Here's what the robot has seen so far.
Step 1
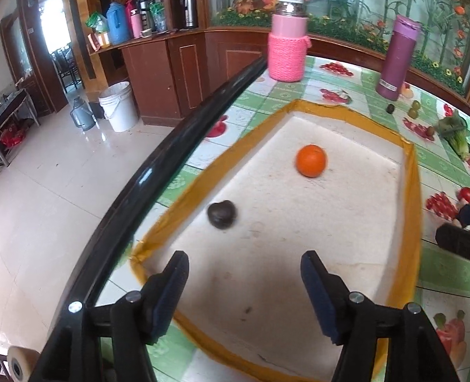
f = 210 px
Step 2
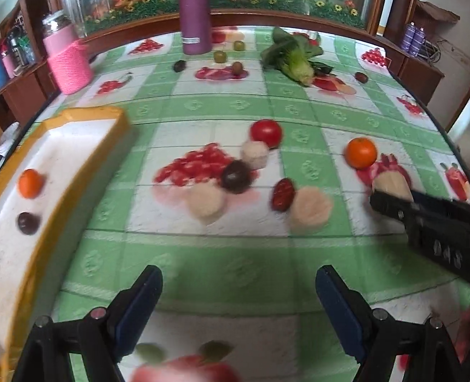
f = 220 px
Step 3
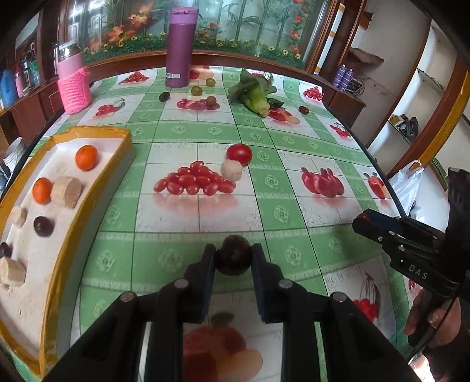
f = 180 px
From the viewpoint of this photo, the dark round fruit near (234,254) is 0.108 m away.
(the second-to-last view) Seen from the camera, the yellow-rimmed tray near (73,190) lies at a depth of 0.140 m.
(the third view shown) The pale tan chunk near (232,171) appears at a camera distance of 0.208 m.
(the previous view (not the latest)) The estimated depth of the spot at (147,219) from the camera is 0.173 m.
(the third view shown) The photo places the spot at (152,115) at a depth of 0.277 m.
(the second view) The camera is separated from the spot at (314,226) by 0.146 m.
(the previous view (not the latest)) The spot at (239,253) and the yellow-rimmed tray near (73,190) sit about 0.140 m from each other.
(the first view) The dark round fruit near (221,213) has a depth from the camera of 0.180 m.
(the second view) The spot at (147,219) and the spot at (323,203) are 0.139 m apart.
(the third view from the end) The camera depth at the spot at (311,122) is 0.290 m.
